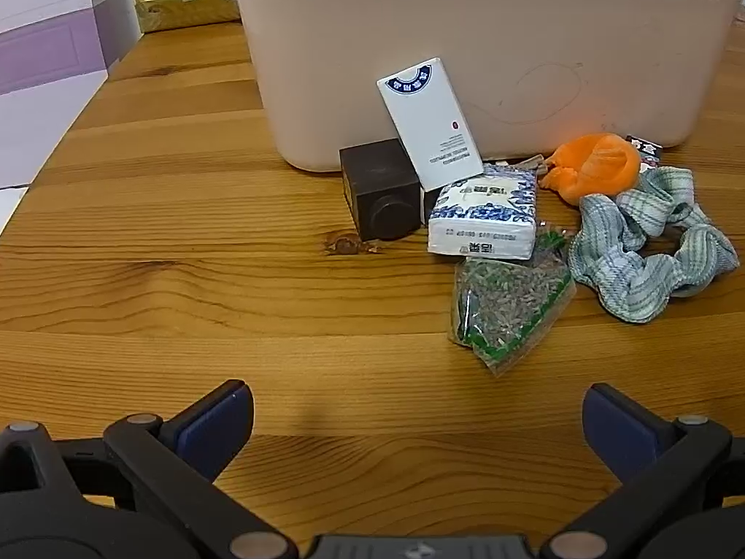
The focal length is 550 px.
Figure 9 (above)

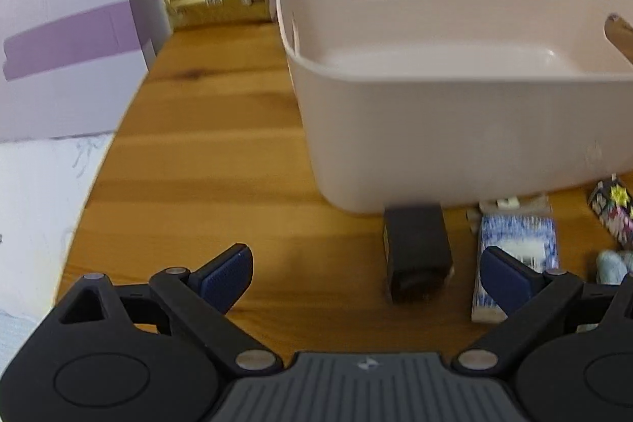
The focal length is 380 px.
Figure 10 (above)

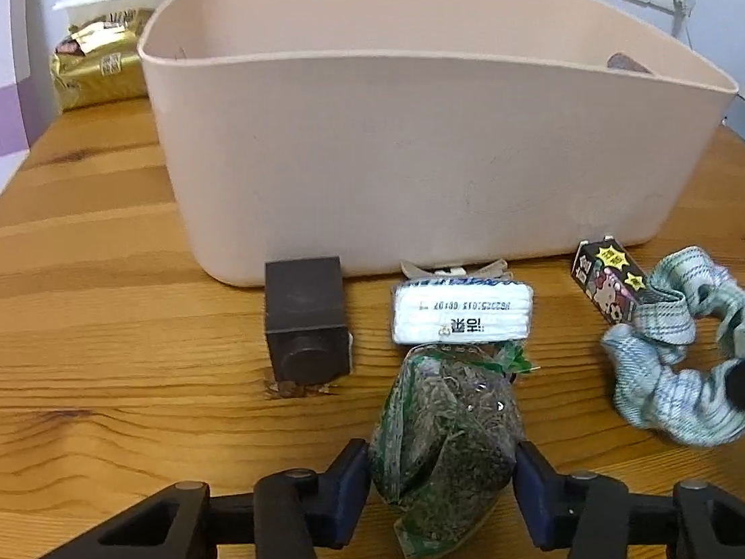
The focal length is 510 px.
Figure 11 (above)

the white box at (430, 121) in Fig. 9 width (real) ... 32 millimetres
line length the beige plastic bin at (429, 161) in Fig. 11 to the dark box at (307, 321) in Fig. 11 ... 76 millimetres
